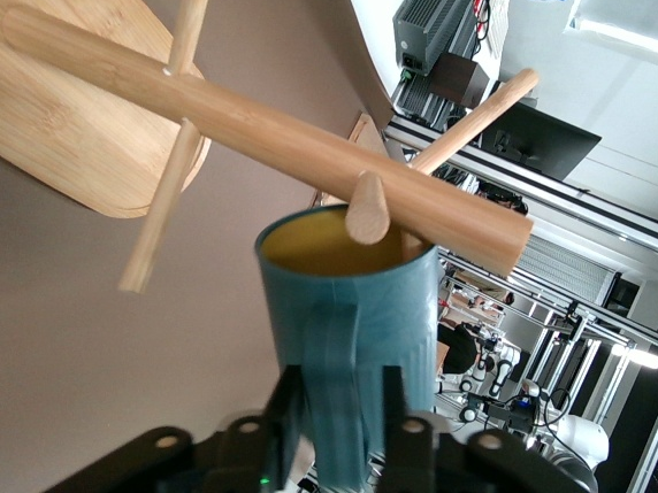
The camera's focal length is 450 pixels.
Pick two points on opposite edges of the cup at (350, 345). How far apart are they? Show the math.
True size ≈ 6.2 cm
Opposite edges: (278, 360), (435, 328)
Size in pixels = sqrt((435 - 278)^2 + (360 - 328)^2) = 160 px
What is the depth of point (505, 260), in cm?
16.9
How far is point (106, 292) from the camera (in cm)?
38.9
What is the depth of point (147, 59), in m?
0.214
